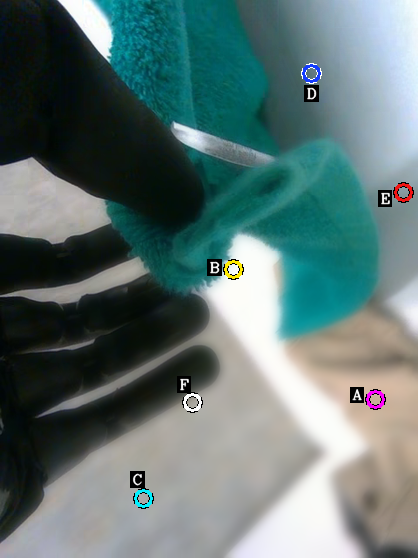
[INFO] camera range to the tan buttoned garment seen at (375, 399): 0.31 metres
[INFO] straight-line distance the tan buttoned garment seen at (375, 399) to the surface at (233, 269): 0.32 metres
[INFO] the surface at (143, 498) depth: 0.61 metres
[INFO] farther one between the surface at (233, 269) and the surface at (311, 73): the surface at (233, 269)
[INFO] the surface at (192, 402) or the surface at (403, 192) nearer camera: the surface at (403, 192)
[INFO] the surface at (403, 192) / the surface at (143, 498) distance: 0.64 metres
